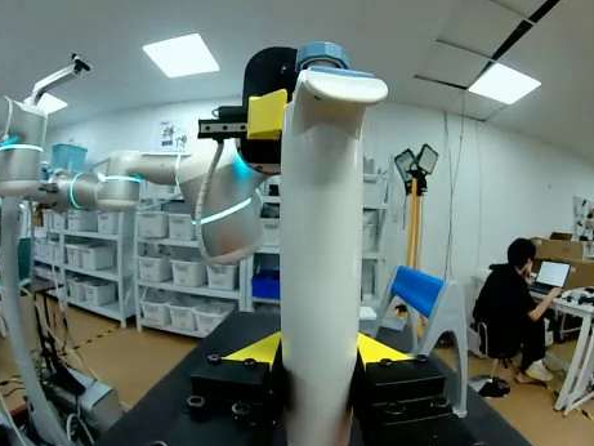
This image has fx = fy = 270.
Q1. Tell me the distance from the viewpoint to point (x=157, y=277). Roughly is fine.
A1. 2.3 m, roughly.

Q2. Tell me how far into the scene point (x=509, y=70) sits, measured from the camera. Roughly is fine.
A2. Somewhere near 1.5 m.

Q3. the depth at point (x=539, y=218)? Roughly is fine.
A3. The camera is 2.5 m from point (x=539, y=218).

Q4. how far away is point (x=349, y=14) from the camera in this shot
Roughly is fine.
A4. Its depth is about 1.5 m.

